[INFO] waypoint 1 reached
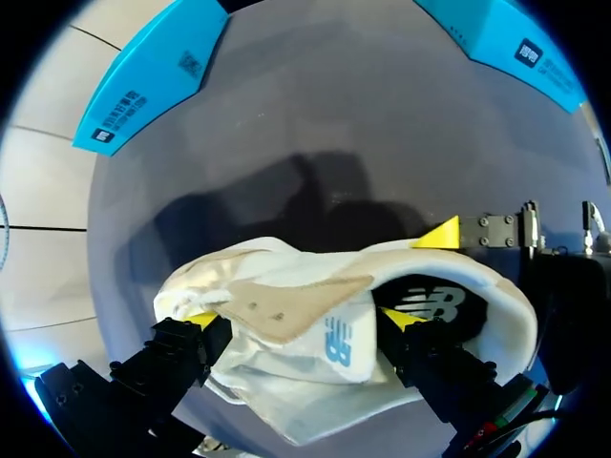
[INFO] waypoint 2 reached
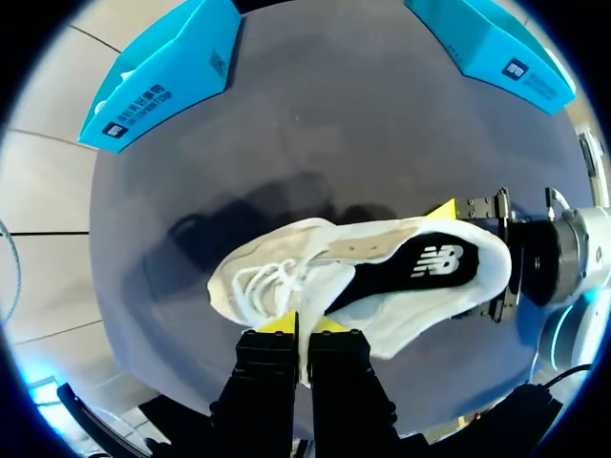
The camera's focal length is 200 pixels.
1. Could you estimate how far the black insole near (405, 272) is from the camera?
Approximately 7.0 inches.
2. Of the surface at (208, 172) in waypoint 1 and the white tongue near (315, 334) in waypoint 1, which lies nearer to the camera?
The white tongue near (315, 334) in waypoint 1 is nearer the lens.
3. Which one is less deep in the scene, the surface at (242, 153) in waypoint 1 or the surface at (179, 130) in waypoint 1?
The surface at (242, 153) in waypoint 1 is the nearer one.
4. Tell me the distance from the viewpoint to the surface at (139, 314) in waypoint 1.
Around 9.8 inches.
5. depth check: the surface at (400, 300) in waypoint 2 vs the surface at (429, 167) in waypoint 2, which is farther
Looks like the surface at (429, 167) in waypoint 2.
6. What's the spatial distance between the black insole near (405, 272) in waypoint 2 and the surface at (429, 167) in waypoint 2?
Somewhere around 5.1 inches.
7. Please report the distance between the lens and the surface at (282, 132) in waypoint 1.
Somewhere near 7.2 inches.
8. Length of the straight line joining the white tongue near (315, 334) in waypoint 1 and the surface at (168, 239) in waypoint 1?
Approximately 9.0 inches.
